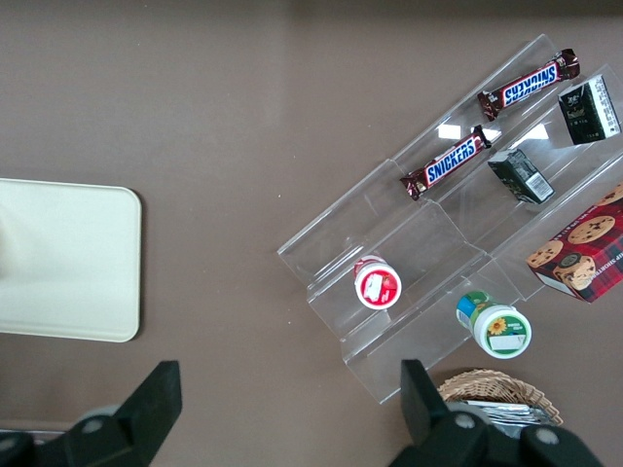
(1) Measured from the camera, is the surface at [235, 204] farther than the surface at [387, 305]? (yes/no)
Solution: yes
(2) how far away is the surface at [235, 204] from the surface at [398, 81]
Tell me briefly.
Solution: approx 31.2 centimeters
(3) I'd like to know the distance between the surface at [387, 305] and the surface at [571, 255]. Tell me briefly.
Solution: Roughly 20.3 centimeters in a straight line.
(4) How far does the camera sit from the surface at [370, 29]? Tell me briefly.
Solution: Close to 57.0 centimeters.
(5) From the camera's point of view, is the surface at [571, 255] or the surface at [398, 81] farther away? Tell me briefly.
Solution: Probably the surface at [398, 81].
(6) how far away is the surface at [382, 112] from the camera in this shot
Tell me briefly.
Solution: Close to 58.5 centimeters.
